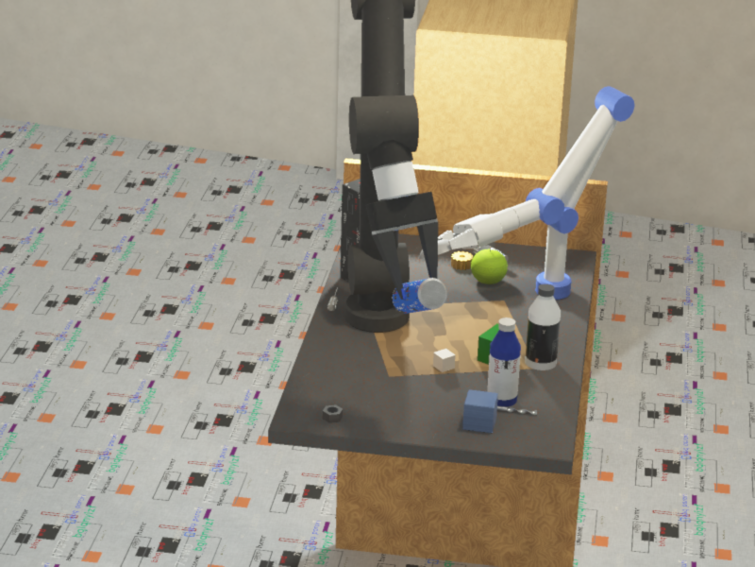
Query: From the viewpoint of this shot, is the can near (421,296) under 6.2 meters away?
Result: yes
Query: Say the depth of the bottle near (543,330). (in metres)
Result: 3.61
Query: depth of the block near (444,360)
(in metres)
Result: 3.62
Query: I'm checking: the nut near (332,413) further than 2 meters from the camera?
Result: yes
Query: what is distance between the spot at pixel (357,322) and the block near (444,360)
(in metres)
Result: 0.23
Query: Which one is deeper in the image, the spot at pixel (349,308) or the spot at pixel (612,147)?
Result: spot at pixel (612,147)
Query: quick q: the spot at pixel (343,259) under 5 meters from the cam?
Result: yes
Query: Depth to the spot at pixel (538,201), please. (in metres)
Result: 3.78
